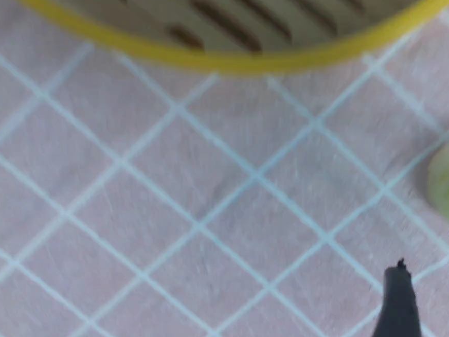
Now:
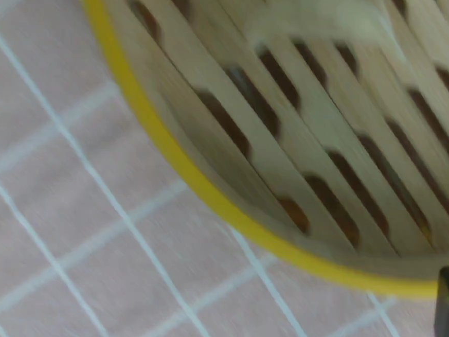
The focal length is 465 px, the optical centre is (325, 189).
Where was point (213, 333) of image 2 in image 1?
[171, 193]
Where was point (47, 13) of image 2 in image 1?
out of view
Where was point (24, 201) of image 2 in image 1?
out of view
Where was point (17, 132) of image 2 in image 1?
out of view
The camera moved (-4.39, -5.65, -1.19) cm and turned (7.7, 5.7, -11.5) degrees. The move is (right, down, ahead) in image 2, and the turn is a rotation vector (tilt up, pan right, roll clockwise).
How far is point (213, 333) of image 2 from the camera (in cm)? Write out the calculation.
Same point in image 1: (171, 193)
Lens distortion: small
Corrected for the turn = (171, 193) rotated by (-7.7, -5.7, 11.5) degrees = (113, 220)
Disparity in y = 220 - 333 = -113 px
Pixels from centre = 220 - 189 = 31 px
Depth = (focal length * move down - pixels from centre * move ahead) / disparity = (465 * (-5.65) - 31 * (-1.19)) / (-113) = (-2627.25 - (-36.89)) / (-113) = -2590.36 / (-113) = 22.9 cm
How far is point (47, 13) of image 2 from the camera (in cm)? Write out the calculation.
Same point in image 1: out of view, so can't triangulate
Estimated depth ≈ 20.1 cm
